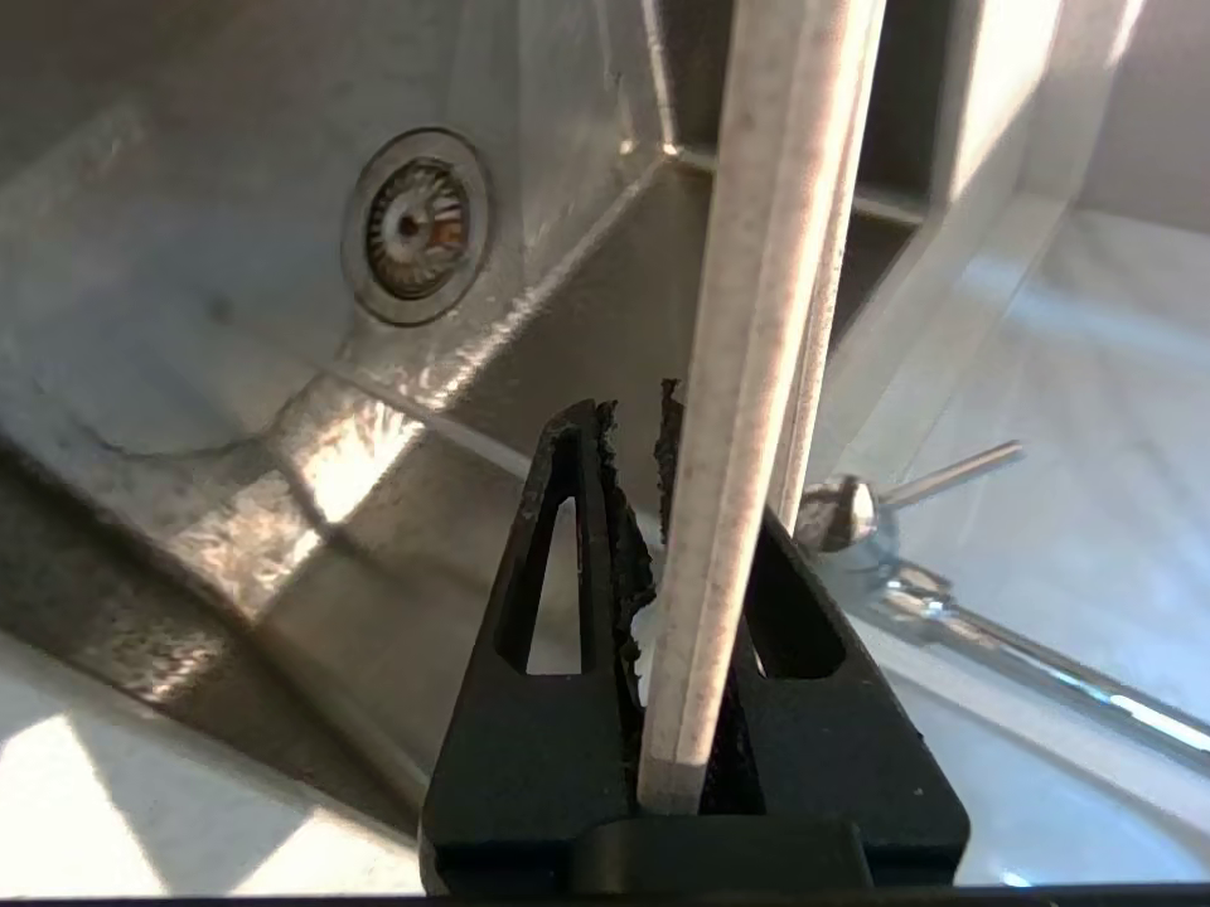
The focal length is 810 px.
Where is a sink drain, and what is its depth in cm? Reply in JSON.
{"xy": [419, 205], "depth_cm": 46.8}
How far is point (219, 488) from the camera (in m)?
0.44
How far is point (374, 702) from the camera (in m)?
0.45
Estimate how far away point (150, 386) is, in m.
0.39
